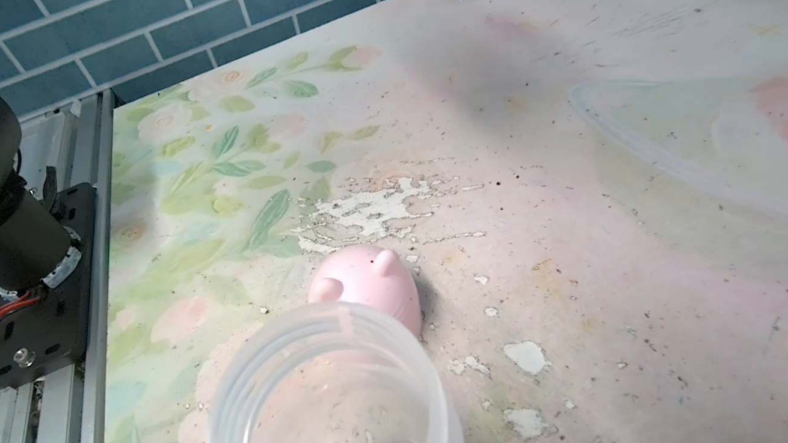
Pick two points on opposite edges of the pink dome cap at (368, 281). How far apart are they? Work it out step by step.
Real size ≈ 5.9 cm
Opposite edges: (319, 266), (419, 298)
Apparent size = sqrt((419 - 319)^2 + (298 - 266)^2) = 105 px
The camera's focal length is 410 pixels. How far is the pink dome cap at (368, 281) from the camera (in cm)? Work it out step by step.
Depth = focal length * real size / apparent size = 410 * 5.9 / 105 = 23.0 cm
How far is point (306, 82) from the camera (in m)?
0.45
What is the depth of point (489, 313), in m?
0.24
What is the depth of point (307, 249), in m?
0.30
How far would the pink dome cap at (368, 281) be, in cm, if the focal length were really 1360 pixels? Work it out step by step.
Depth = focal length * real size / apparent size = 1360 * 5.9 / 105 = 76.4 cm
